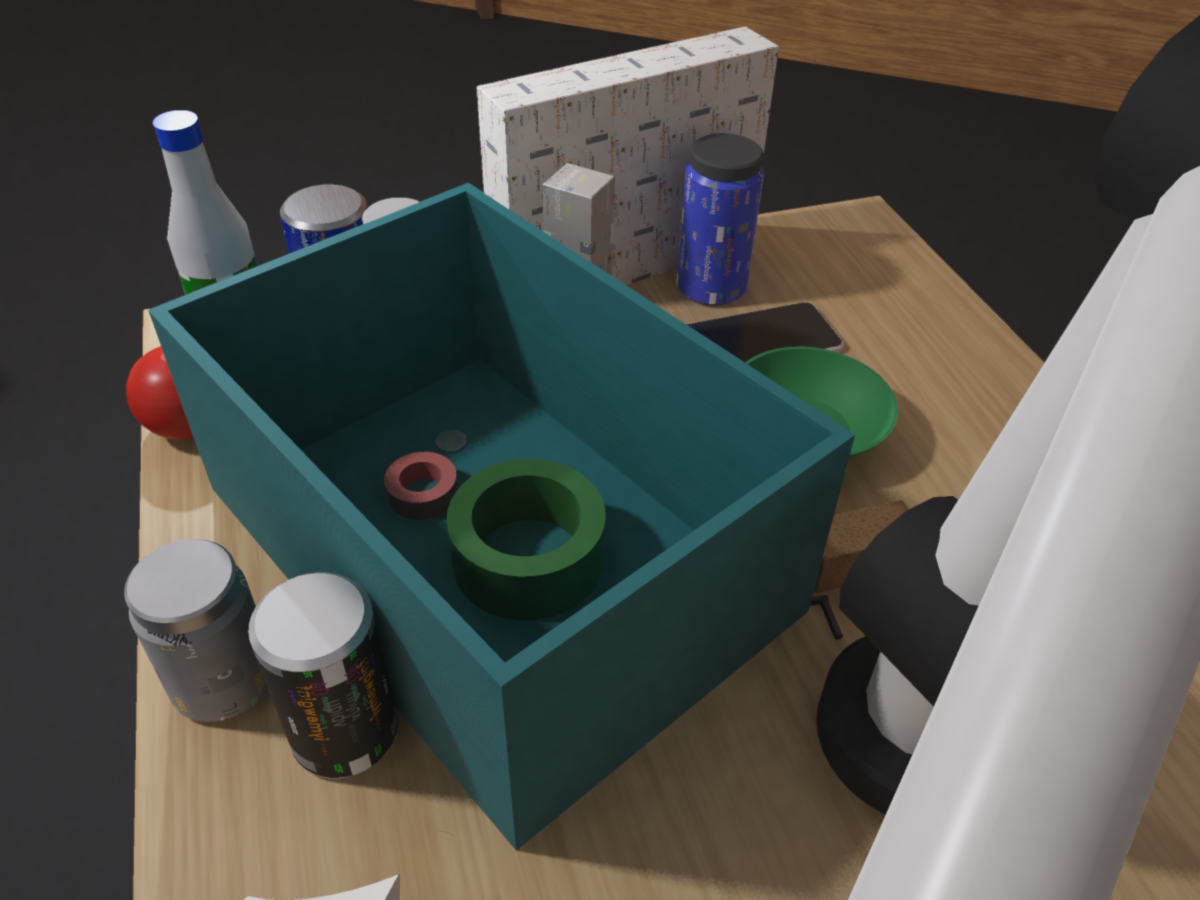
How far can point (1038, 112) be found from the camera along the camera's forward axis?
2637 millimetres

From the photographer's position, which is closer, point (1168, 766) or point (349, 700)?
point (349, 700)

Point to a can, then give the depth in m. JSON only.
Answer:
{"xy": [325, 673], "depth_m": 0.533}

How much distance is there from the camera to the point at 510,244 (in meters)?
0.767

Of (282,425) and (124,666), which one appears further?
(124,666)

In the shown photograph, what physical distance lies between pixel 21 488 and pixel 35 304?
20.55 inches

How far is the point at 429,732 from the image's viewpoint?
0.608m

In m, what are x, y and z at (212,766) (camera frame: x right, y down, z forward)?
(-0.236, 0.193, 0.615)

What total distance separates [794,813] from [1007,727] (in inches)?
12.09

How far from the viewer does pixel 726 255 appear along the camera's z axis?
3.023ft

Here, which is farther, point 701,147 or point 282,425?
point 701,147

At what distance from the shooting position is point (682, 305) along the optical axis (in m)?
0.966

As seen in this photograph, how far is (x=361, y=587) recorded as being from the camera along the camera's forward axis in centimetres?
56.6

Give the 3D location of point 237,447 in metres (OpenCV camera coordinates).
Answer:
(-0.233, -0.002, 0.649)

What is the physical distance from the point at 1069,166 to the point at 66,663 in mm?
2349

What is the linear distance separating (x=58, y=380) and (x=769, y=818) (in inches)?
64.56

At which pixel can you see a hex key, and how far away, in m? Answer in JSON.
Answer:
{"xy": [828, 614], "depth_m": 0.698}

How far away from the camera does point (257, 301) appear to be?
70.7 centimetres

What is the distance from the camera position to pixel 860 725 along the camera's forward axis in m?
0.603
